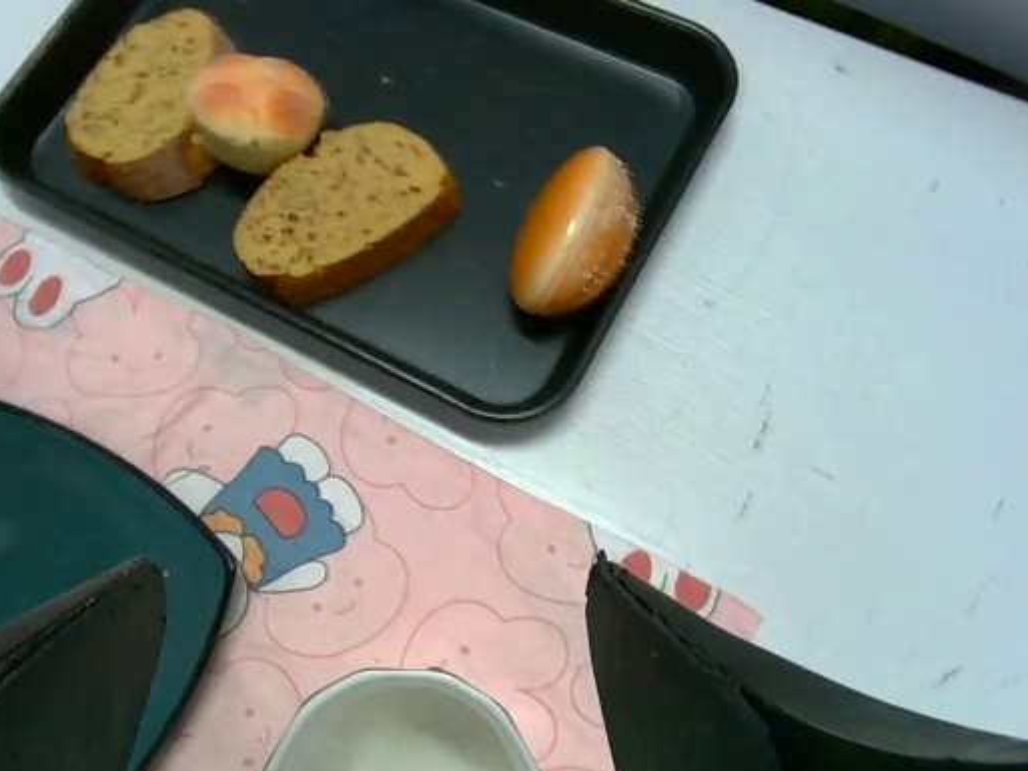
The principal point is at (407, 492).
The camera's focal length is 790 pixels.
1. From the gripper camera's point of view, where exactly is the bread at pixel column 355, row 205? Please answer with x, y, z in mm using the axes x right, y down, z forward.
(-25, -138, 375)
